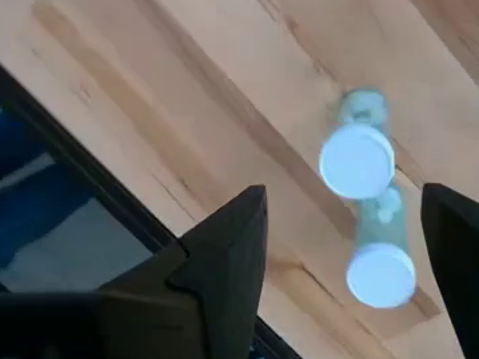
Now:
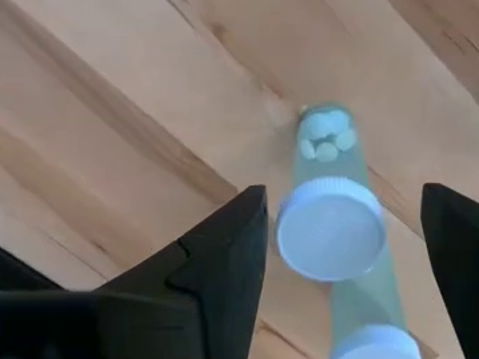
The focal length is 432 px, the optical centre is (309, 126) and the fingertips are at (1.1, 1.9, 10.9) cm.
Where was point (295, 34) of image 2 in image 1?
[348, 32]
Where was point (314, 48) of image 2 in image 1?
[361, 44]
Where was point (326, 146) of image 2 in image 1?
[363, 119]
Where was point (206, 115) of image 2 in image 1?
[276, 89]
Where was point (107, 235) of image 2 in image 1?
[192, 177]
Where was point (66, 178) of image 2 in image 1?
[169, 129]
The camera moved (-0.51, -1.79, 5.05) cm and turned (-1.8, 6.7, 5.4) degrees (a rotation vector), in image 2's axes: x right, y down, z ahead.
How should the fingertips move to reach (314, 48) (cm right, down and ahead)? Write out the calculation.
Same point in image 1: (361, 44)
Lens distortion: small
Corrected for the turn = (361, 44) rotated by (1.8, -6.7, -5.4) degrees = (302, 28)
Parallax in y = 28 − 48 = -20 px
Pixels from centre = 28 − 126 = -98 px
Depth = (focal length × move down − pixels from centre × move ahead) / parallax = (432 × (-1.79) − (-98) × 5.05) / (-20) = (-773.28 − (-494.9)) / (-20) = -278.38 / (-20) = 13.9 cm
Right of the camera = (x − centre x) × depth / focal length = (314 − 309) × 13.9 / 432 = 0.2 cm
Down from the camera = (y − centre y) × depth / focal length = (48 − 126) × 13.9 / 432 = -2.5 cm
From the fingertips = (right, down, depth) − fingertips = (0.2, -2.5, 13.9) − (1.1, 1.9, 10.9) = (-0.9, -4.4, 3.0) cm
Would closing now pinch that exact spot? no
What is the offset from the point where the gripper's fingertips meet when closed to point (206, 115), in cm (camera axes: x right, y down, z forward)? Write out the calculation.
Same point in image 1: (276, 89)
Lens distortion: small
Corrected for the turn = (276, 89) rotated by (1.8, -6.7, -5.4) degrees = (220, 80)
Parallax in y = 80 − 115 = -35 px
Pixels from centre = 80 − 126 = -46 px
Depth = (focal length × move down − pixels from centre × move ahead) / parallax = (432 × (-1.79) − (-46) × 5.05) / (-35) = (-773.28 − (-232.3)) / (-35) = -540.98 / (-35) = 15.5 cm
Right of the camera = (x − centre x) × depth / focal length = (206 − 309) × 15.5 / 432 = -3.7 cm
Down from the camera = (y − centre y) × depth / focal length = (115 − 126) × 15.5 / 432 = -0.4 cm
From the fingertips = (right, down, depth) − fingertips = (-3.7, -0.4, 15.5) − (1.1, 1.9, 10.9) = (-4.8, -2.3, 4.6) cm
Would closing now pinch that exact spot? no
